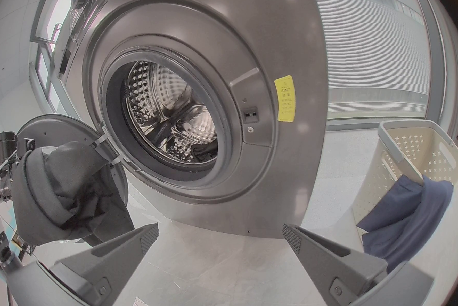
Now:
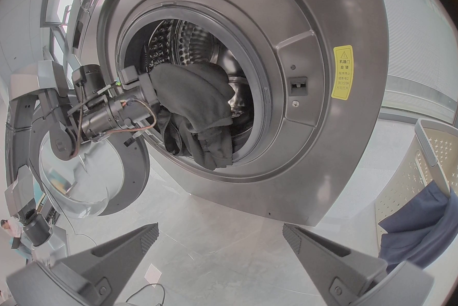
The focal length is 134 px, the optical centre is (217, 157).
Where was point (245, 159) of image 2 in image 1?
[216, 181]
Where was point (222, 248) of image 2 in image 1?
[206, 271]
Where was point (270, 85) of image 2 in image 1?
[228, 116]
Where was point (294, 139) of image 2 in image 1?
[255, 160]
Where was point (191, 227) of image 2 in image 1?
[173, 253]
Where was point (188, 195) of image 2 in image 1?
[168, 221]
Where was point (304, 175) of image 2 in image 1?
[270, 190]
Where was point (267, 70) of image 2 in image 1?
[224, 104]
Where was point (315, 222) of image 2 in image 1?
hidden
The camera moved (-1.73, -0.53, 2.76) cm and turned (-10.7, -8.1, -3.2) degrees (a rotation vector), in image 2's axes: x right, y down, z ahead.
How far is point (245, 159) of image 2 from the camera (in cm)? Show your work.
In image 1: (216, 181)
Lens distortion: small
With the camera's turn undone = (216, 181) rotated by (10.7, 8.1, 3.2) degrees = (234, 156)
Parallax in x = 234 - 245 = -11 px
Pixels from centre = 234 - 217 = 17 px
Depth = (focal length · move right - pixels from centre · move ahead) / parallax = (134 · (-1.73) - 17 · 2.76) / (-11) = (-231.82 - 46.92) / (-11) = -278.74 / (-11) = 25.3 cm
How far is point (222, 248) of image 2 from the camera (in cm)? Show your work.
In image 1: (206, 271)
Lens distortion: too large to triangulate
Depth by eye ≈ 42.9 cm
